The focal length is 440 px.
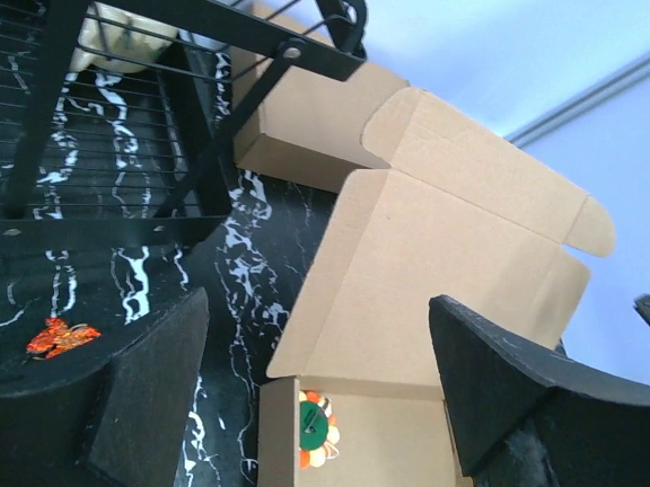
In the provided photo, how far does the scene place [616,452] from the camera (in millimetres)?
59

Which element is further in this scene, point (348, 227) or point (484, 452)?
point (348, 227)

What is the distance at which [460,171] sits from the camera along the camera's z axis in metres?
0.36

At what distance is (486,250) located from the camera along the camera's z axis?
41.1 cm

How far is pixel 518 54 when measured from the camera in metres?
0.67

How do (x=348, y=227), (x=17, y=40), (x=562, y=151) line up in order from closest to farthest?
(x=348, y=227) < (x=17, y=40) < (x=562, y=151)

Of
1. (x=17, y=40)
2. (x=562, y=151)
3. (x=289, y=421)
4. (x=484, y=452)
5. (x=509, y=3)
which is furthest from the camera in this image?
(x=562, y=151)

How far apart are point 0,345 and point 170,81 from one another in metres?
0.28

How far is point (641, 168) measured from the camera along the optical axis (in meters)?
0.74

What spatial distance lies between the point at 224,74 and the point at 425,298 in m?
0.34

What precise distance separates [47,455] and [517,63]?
78.3 centimetres

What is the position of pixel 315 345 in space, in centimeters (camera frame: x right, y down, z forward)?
(-0.7, 8.1, 34.8)

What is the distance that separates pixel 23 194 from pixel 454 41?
57.5 centimetres

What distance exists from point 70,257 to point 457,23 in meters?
0.55

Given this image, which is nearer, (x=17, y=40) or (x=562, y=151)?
(x=17, y=40)

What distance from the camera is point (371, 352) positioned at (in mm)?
385

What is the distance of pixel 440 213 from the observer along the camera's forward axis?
14.41 inches

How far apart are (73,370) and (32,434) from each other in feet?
0.06

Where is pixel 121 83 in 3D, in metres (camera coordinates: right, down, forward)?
(-0.198, -0.156, 0.426)

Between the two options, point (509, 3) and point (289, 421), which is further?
point (509, 3)

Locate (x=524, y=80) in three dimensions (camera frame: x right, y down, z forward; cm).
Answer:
(33.7, -27.6, 73.9)

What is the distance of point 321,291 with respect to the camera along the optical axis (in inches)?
13.01

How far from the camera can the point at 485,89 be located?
0.75 meters
